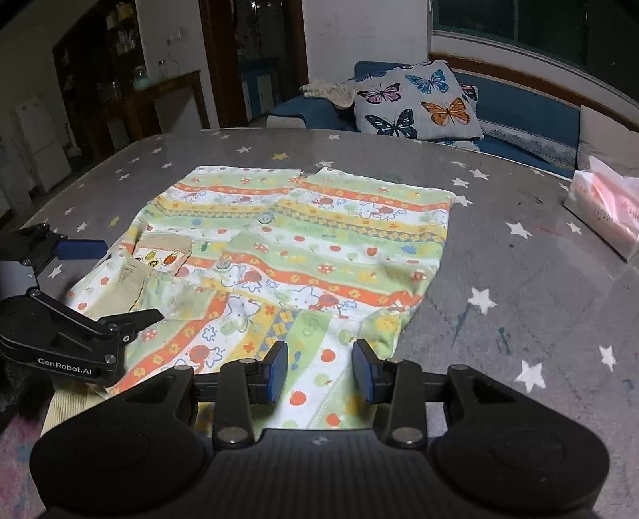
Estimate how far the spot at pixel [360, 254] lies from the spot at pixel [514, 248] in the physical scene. It comes to 14.8 cm.
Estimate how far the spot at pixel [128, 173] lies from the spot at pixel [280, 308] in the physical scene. It comes to 47.7 cm.
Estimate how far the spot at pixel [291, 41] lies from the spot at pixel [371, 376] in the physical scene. It comes to 429.5 cm.
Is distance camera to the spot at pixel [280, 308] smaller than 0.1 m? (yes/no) no
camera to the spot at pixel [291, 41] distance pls 300.9 cm.
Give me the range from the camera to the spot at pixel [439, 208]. Its depth is about 25.9 cm.
